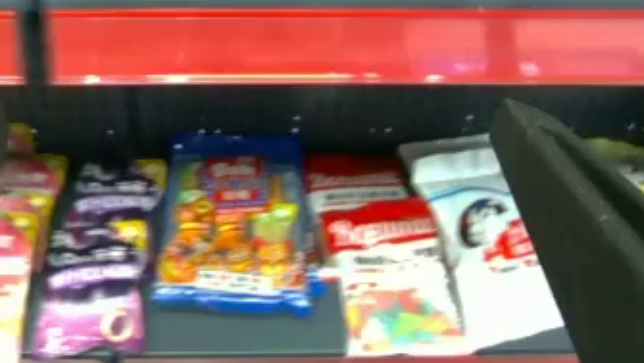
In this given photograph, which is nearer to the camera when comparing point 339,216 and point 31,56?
point 31,56

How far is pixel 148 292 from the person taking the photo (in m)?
0.660

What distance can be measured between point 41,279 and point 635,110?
2.510 feet

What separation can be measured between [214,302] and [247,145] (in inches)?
8.41

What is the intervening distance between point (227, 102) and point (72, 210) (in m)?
0.230

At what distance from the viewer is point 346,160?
0.814 metres

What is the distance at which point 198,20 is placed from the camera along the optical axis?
323 mm

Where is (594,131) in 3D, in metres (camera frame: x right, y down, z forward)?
(0.351, -0.068, 0.901)

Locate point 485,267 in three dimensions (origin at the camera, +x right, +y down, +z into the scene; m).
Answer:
(0.168, 0.091, 0.718)

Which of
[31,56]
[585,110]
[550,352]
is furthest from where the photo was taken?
[585,110]

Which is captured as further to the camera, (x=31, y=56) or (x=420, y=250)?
(x=420, y=250)

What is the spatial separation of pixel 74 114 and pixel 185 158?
0.154 m

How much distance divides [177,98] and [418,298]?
0.359 m

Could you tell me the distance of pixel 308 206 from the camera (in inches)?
29.73

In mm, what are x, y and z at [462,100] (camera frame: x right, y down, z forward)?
(172, -103, 834)

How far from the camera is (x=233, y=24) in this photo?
32.6 centimetres

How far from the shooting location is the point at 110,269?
66.2 cm

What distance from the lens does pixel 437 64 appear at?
0.352m

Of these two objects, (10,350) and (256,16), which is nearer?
(256,16)

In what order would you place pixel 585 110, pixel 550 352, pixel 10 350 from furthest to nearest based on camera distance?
pixel 585 110 > pixel 550 352 > pixel 10 350

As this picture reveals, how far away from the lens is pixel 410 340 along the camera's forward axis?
2.224ft

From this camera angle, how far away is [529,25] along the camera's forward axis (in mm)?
354

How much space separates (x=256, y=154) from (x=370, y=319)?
23.7cm
